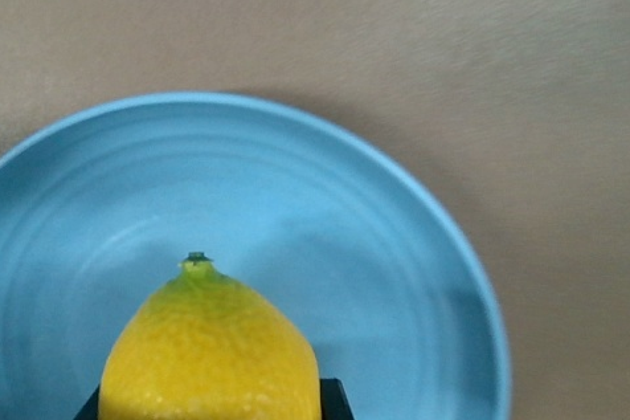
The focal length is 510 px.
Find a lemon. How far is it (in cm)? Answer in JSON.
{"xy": [212, 415], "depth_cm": 11.3}
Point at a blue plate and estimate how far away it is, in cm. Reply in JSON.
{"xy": [85, 216], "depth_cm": 17.8}
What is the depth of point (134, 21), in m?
0.170
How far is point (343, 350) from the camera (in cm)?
18.2
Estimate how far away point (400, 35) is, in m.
0.163
